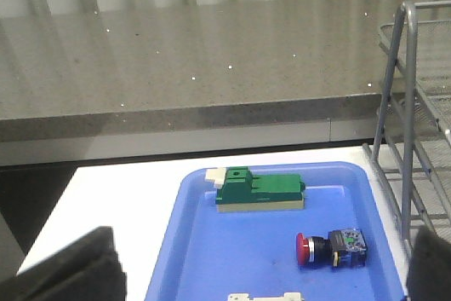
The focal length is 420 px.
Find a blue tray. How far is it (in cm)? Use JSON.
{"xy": [216, 255], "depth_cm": 50.6}
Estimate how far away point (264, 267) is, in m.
0.485
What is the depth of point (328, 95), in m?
0.643
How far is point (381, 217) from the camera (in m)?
0.541
